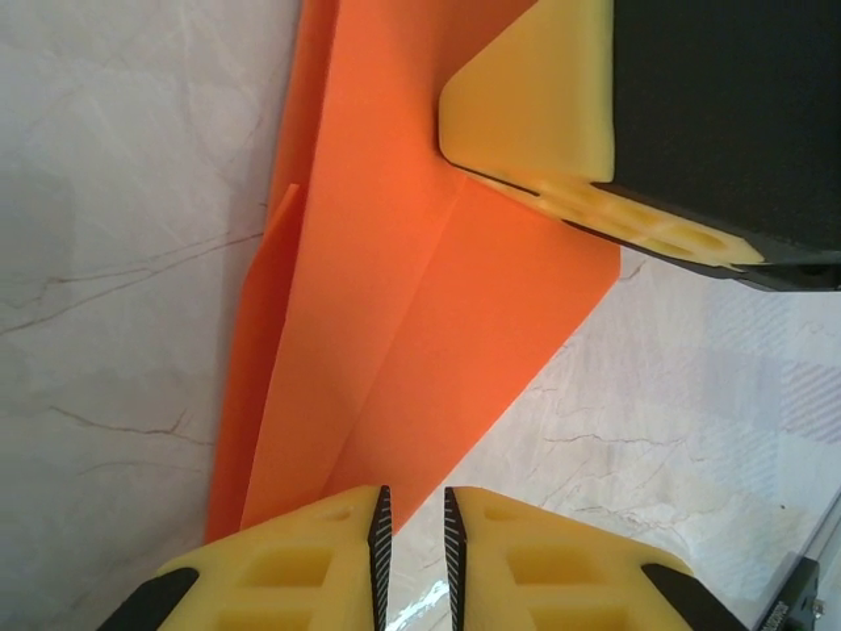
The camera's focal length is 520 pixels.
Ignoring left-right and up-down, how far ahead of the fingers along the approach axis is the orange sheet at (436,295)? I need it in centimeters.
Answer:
Looks like 3.6 centimetres.
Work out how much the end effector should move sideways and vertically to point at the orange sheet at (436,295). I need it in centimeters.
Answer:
Correction is 0.5 centimetres right and 2.7 centimetres up.
